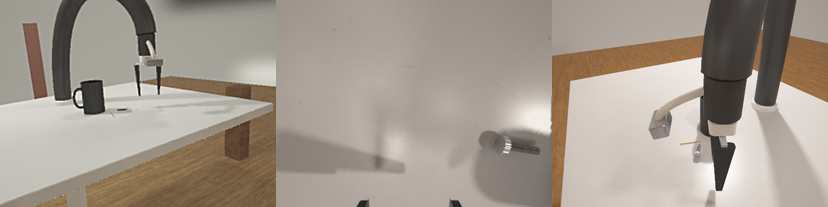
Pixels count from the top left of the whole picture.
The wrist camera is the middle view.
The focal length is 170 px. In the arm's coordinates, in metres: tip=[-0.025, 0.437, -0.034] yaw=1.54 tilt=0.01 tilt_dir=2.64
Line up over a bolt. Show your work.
Bolt: at (506, 145)
Spot straight below the gripper: (408, 175)
Gap right in the picture ≈ 0.090 m
Gap up in the picture ≈ 0.042 m
Picture right, in the arm's axes = (cos(yaw), sin(yaw)) = (cos(1.54), sin(1.54)) = (0.031, 1.000)
Picture up, in the arm's axes = (-sin(yaw), cos(yaw)) = (-1.000, 0.031)
Move = gap right × picture right + gap up × picture up = 0.090 × (0.031, 1.000) + 0.042 × (-1.000, 0.031) = (-0.039, 0.091) m
Target = tip + move = (-0.025, 0.437) + (-0.039, 0.091) = (-0.064, 0.528) m
Distance to move = √((-0.039)² + 0.091²) = 0.099 m
Already lined up (within 0.02 m)? 0.099 ≥ 0.02, so no
